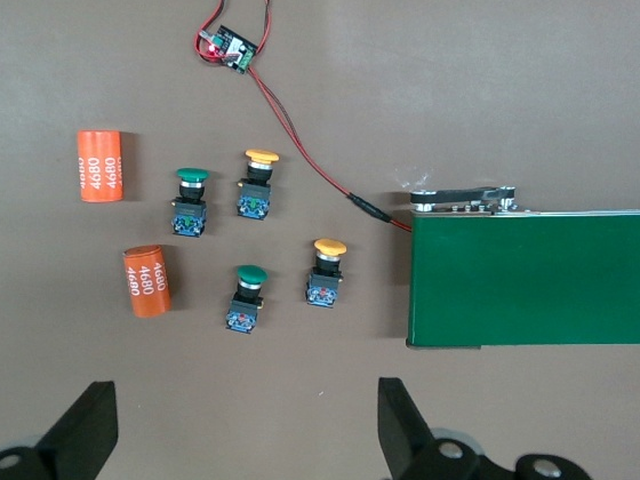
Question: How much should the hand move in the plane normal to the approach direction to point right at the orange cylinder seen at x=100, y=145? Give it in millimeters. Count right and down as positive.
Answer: [-190, -118]

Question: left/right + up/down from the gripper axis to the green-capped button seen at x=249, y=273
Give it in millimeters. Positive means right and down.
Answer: [-24, 33]

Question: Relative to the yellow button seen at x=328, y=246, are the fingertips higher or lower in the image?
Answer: lower

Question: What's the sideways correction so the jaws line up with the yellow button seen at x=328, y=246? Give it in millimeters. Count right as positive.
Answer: 69

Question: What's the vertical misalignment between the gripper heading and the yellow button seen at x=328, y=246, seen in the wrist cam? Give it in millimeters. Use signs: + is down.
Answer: -2

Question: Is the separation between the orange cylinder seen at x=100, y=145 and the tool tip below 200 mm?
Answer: no

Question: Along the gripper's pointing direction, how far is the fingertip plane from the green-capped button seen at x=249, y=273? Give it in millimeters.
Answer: 370

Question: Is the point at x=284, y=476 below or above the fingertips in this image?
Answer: below

